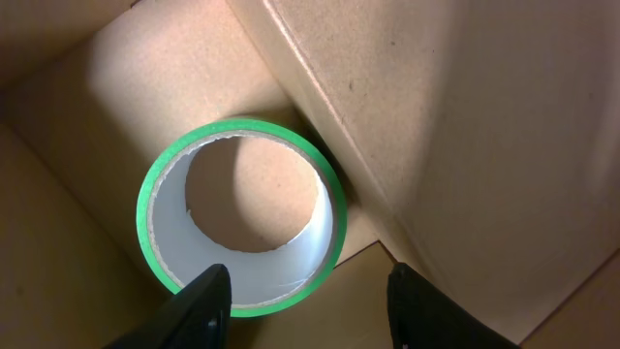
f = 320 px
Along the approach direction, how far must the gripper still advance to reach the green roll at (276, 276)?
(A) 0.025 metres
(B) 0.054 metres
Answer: B
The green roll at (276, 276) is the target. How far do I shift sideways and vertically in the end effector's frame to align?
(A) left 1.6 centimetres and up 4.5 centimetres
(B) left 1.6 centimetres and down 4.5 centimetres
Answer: B
